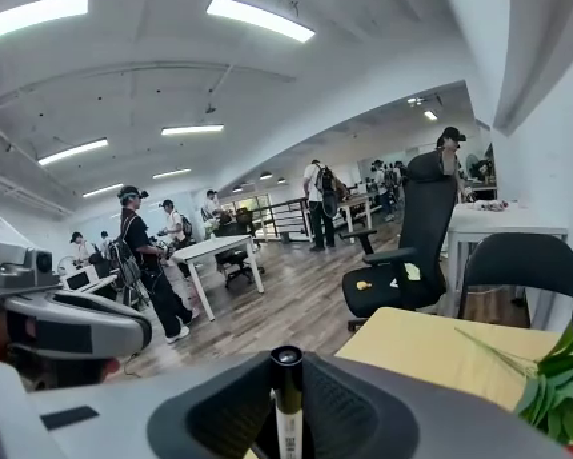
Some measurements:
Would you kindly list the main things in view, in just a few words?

People, tables, chairs, ceiling lights

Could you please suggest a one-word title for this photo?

Workspace

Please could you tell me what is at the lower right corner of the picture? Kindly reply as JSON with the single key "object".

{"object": "green leaves"}

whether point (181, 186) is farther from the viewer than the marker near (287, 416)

yes

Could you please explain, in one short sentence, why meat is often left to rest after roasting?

Resting lets the juices settle back into the meat so that it stays moist when cut.

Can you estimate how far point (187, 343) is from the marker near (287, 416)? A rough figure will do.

approx. 2.2 meters

